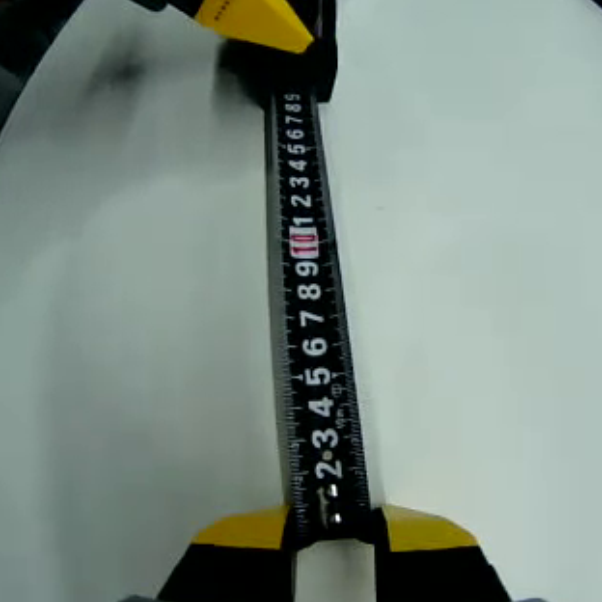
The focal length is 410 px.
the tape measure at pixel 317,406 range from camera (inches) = 4.9
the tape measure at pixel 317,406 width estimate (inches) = 0.9
